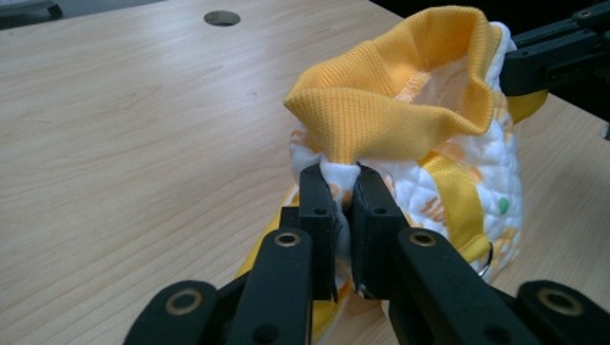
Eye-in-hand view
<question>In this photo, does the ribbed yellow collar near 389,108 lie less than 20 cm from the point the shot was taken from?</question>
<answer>yes</answer>
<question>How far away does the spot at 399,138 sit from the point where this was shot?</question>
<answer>roughly 10 cm</answer>
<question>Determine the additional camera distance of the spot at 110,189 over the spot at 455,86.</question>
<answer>roughly 11 cm</answer>
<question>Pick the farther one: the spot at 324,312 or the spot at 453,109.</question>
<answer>the spot at 453,109</answer>
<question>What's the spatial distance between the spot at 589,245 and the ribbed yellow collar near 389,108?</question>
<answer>roughly 26 cm</answer>
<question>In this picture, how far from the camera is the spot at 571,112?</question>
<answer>roughly 37 cm</answer>
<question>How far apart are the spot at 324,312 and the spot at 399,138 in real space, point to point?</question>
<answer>roughly 6 cm</answer>
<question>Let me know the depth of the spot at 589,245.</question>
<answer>roughly 25 cm</answer>
